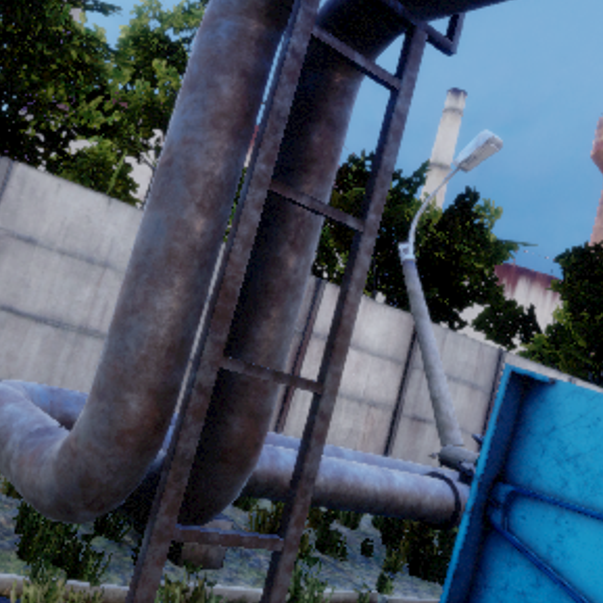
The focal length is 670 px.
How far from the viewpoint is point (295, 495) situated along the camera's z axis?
447cm

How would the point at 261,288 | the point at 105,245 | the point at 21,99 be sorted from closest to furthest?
the point at 261,288 < the point at 105,245 < the point at 21,99

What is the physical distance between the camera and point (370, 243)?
4.67 metres

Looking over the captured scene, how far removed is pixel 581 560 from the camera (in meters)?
6.87

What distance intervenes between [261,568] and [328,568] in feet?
4.03

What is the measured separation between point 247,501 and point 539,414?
4.42 meters

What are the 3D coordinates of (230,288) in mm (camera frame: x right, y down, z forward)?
(-431, -85, 3918)

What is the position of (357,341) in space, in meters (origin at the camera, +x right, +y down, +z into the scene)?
(0.91, 0.65, 12.82)

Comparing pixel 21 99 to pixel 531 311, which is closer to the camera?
pixel 21 99

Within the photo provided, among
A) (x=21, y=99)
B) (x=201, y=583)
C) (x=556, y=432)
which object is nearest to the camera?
(x=201, y=583)

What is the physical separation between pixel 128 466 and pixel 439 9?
11.9 feet

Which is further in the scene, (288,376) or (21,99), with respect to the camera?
(21,99)

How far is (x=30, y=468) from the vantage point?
463cm

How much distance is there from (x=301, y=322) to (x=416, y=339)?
122 inches

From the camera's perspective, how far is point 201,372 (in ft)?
12.6

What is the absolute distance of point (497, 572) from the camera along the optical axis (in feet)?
24.8

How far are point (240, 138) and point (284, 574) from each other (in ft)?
9.23

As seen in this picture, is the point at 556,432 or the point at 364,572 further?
the point at 364,572

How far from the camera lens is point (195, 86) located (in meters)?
4.36

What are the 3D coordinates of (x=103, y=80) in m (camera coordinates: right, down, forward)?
(-3.76, -4.24, 11.92)

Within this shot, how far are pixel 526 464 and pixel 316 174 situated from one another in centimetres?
419

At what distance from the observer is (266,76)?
457 centimetres

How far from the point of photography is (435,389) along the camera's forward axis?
1294 cm
